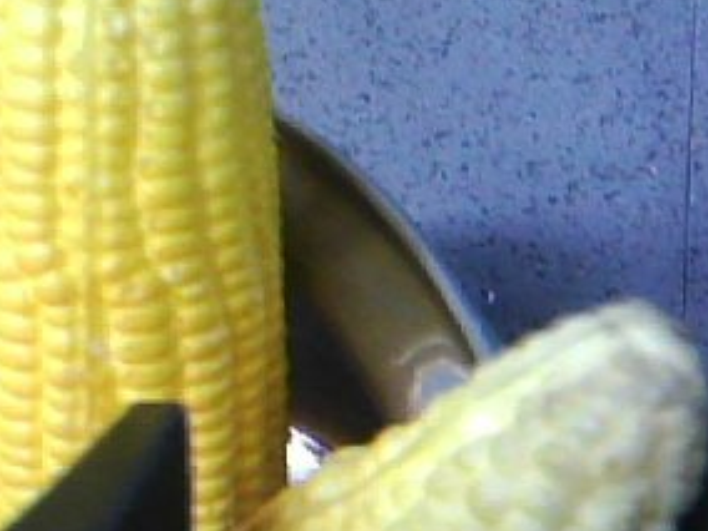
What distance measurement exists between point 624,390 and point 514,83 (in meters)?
0.290

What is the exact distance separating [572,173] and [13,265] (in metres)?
0.215

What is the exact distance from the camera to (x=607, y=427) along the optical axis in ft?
0.336

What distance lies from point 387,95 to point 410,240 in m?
0.208

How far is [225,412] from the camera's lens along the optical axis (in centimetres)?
18.9

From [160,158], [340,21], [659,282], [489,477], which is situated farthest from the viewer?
[340,21]

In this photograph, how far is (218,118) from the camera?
0.577ft

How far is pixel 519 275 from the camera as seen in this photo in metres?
0.346

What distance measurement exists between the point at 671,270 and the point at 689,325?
17 millimetres

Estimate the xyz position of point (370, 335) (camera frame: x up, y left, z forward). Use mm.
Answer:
(-11, -3, 199)

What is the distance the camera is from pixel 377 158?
0.385 m

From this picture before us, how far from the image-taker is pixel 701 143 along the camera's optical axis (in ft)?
1.143

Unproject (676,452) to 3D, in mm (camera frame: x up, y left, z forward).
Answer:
(-15, -27, 102)

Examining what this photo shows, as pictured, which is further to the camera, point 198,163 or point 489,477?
point 198,163

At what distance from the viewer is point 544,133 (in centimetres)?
36.9

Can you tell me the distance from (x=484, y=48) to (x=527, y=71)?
0.019 metres

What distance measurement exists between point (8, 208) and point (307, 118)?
23.5 cm

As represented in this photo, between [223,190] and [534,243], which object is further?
[534,243]

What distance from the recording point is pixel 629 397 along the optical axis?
103 mm

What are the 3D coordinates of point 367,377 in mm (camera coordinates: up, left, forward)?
(-18, -2, 200)

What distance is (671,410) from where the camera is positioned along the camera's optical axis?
0.102 m

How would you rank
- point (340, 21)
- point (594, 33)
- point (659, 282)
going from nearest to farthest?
point (659, 282), point (594, 33), point (340, 21)

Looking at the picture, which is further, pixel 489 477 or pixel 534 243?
pixel 534 243
